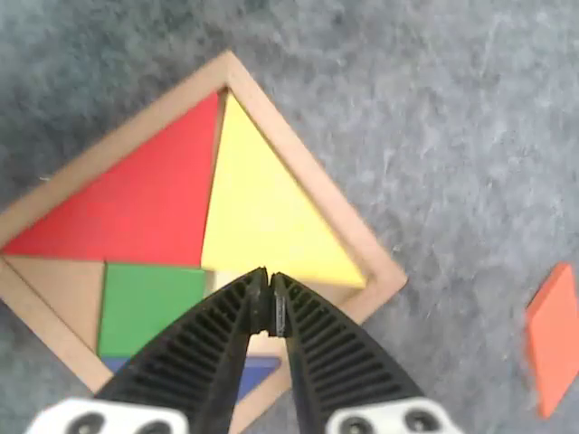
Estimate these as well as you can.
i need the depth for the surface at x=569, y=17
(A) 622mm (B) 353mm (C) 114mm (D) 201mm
(D) 201mm
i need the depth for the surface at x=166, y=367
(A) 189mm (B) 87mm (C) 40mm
(B) 87mm
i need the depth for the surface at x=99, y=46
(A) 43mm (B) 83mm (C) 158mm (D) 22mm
(C) 158mm
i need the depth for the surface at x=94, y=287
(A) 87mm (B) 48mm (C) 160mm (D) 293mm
(C) 160mm
